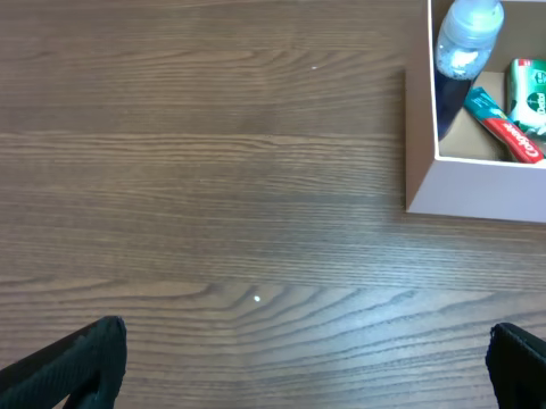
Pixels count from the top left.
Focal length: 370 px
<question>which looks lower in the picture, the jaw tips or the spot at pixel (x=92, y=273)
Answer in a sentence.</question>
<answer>In the picture, the jaw tips appear lower than the spot at pixel (x=92, y=273).</answer>
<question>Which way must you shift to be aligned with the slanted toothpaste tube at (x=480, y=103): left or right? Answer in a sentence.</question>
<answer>With respect to the fingers, the slanted toothpaste tube at (x=480, y=103) is located on the right.</answer>
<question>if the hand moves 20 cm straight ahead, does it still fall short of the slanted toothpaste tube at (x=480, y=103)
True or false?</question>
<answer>True.</answer>
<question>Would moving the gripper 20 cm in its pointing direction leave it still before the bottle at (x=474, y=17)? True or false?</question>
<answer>True.</answer>
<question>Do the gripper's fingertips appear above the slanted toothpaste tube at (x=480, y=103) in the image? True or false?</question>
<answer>False.</answer>
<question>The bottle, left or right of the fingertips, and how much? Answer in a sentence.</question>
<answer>Relative to the jaws, the side-to-side position of the bottle is 12.5 cm right.</answer>
